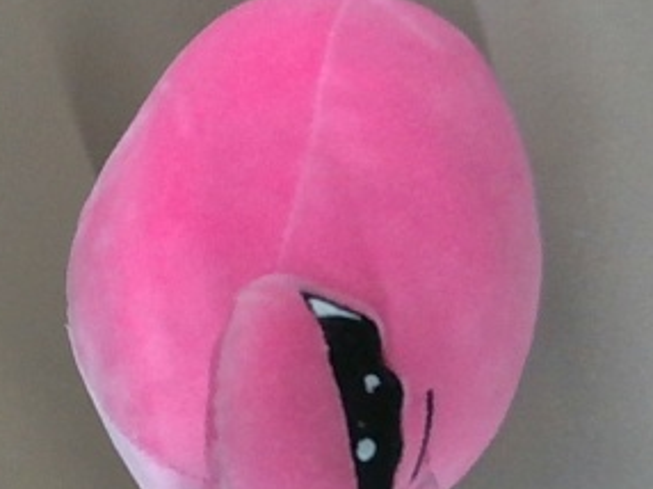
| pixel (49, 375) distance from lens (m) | 0.385 |
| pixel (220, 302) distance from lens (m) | 0.205 |
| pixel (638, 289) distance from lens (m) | 0.313 |
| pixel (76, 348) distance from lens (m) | 0.242 |
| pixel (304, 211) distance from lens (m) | 0.205 |
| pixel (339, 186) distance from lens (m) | 0.208 |
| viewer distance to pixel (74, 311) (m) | 0.240 |
